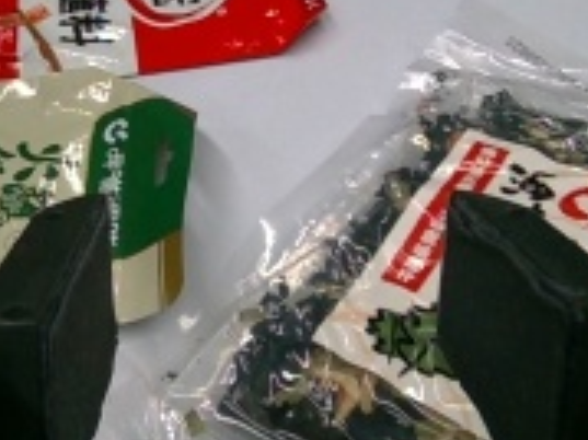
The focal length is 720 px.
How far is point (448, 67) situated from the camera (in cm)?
32.4

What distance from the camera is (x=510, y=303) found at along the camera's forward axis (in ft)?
0.278

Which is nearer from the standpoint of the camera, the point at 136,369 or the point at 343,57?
the point at 136,369

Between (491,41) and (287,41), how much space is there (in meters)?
0.095

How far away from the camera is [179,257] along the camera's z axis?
23.9cm

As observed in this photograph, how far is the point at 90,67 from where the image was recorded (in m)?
0.312

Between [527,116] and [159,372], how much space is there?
17.9 centimetres

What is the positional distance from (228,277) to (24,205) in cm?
8.4

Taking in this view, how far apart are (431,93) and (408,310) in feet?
0.387

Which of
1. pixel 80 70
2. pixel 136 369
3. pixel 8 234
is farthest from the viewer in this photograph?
pixel 80 70

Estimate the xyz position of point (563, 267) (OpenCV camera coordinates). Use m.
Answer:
(0.029, 0.005, 0.082)

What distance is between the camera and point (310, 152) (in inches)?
12.17

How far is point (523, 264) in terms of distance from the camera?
0.272 feet

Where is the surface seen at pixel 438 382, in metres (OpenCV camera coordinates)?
(0.041, 0.047, 0.214)

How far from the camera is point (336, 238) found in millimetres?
256

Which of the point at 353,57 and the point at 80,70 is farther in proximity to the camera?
the point at 353,57

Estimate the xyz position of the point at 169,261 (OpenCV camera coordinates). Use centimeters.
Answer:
(-4.3, 1.4, 24.1)

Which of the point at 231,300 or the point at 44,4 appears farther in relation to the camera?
the point at 44,4

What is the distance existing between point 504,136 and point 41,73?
0.212 meters

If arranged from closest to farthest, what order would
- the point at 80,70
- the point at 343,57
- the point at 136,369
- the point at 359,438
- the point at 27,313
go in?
the point at 27,313, the point at 359,438, the point at 136,369, the point at 80,70, the point at 343,57

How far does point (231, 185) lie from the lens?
0.969 ft

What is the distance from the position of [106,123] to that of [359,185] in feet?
0.357

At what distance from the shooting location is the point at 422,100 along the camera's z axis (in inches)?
12.18
